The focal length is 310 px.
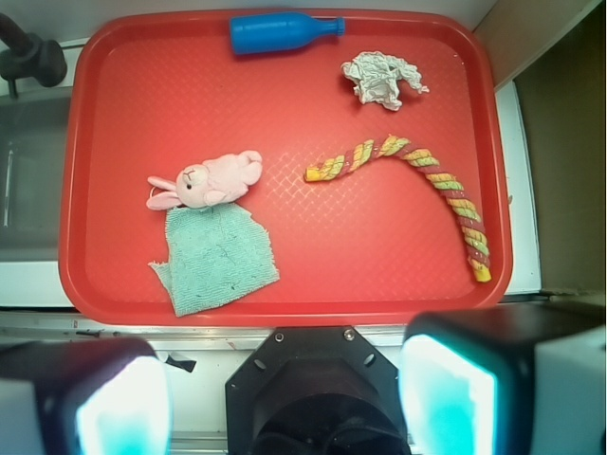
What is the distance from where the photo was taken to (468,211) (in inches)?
10.97

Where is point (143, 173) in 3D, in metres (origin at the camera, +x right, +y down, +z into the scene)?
(-0.135, -0.054, 0.288)

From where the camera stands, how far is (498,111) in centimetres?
31.0

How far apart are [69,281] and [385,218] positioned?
28.6cm

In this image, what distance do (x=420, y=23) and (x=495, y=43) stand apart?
2.97 inches

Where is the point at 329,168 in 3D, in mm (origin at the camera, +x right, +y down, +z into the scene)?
(37, -57, 281)

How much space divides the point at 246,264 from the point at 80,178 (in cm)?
17.5

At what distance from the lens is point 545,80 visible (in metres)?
0.28

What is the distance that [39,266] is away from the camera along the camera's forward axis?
29.1 cm

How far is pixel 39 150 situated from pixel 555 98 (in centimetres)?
50.9

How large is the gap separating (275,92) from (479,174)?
8.32 inches

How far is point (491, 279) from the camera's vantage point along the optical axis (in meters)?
0.27

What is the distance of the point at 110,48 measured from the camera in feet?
0.99

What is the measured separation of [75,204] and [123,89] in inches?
4.79

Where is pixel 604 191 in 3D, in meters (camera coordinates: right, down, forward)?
(0.260, -0.033, 0.228)

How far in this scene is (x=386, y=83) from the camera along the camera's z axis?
28.5 centimetres

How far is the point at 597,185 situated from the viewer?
235 millimetres

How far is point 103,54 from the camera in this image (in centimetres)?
29.9
